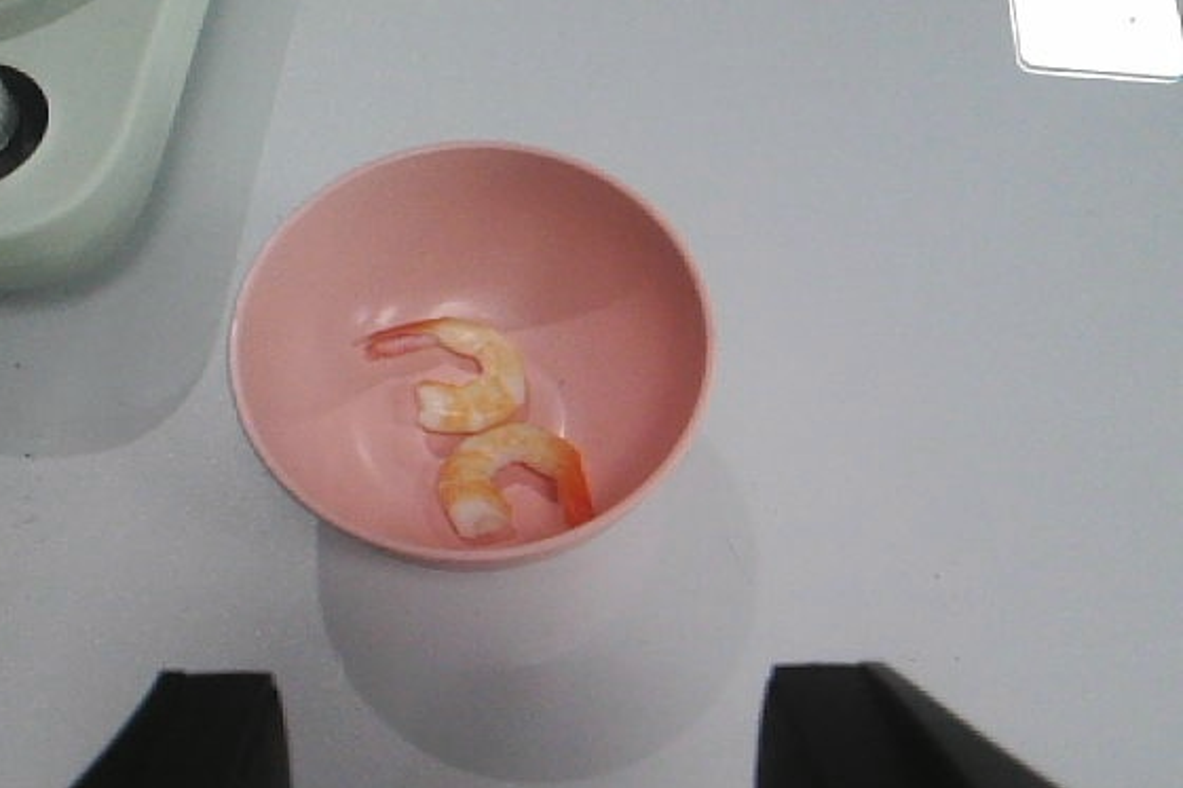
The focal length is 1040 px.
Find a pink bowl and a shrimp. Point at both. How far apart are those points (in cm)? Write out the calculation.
Pink bowl: pixel (518, 239), depth ≈ 33.2 cm
Shrimp: pixel (476, 404), depth ≈ 33.2 cm
Offset across the image ≈ 5.4 cm
Depth offset = 33.2 − 33.2 = 0.0 cm
Straight-line distance = √(offset across the image² + depth offset²) = √(5.4² + 0.0²) = 5.4 cm
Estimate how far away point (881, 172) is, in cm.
38.4
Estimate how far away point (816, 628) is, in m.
0.31
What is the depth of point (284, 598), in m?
0.32
